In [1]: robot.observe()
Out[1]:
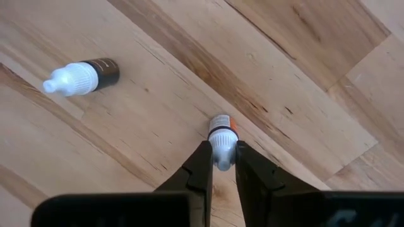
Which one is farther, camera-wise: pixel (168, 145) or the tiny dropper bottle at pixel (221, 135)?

pixel (168, 145)

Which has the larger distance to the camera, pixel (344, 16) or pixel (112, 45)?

pixel (112, 45)

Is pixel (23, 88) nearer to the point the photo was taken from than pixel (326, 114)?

no

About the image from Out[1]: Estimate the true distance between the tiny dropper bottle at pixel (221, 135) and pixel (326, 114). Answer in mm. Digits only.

72

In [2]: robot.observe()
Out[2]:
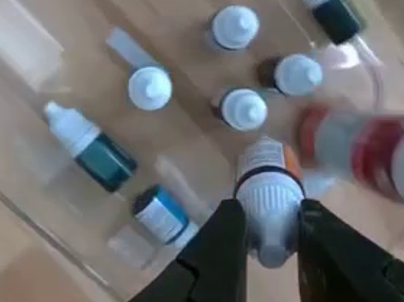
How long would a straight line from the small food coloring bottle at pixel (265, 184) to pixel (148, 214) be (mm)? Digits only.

119

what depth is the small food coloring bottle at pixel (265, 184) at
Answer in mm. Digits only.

111

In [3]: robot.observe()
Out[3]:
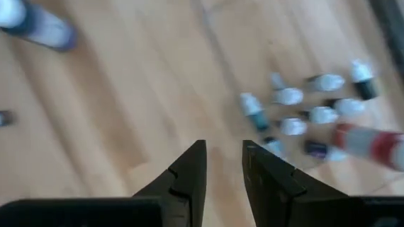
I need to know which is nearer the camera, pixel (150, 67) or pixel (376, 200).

pixel (376, 200)

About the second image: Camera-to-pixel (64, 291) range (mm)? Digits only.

239

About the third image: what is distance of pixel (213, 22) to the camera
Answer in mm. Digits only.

268

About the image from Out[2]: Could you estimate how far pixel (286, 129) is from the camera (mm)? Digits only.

244

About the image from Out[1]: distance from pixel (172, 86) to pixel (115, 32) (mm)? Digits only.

50

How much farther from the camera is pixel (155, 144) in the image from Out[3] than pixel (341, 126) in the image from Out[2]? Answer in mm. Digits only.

73

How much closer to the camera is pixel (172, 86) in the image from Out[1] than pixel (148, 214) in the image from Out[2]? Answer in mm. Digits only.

82

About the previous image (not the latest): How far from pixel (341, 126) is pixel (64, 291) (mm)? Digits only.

157

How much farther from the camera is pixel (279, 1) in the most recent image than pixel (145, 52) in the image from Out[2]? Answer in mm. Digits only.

40

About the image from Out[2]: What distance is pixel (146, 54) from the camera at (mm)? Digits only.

228

